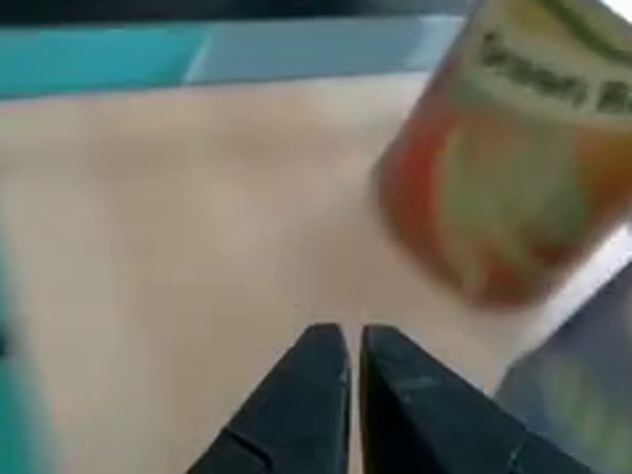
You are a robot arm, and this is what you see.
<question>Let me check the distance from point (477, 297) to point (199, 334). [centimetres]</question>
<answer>8.1 centimetres</answer>
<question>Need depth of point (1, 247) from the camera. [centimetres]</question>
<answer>20.8 centimetres</answer>
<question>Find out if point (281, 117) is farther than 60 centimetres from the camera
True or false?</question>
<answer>False</answer>
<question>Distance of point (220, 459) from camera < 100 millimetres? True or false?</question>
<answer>True</answer>
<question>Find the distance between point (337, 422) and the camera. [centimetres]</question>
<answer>7.9 centimetres</answer>
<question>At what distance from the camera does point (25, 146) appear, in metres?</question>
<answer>0.226 metres</answer>
